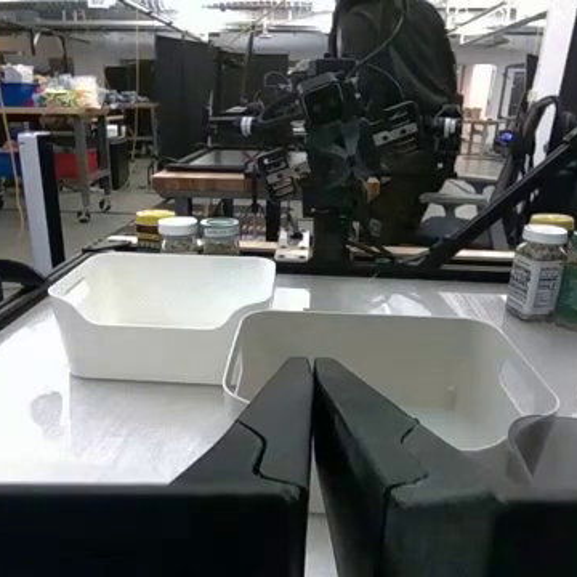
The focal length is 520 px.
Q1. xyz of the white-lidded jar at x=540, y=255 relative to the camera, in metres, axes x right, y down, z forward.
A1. (0.304, -0.042, 0.576)

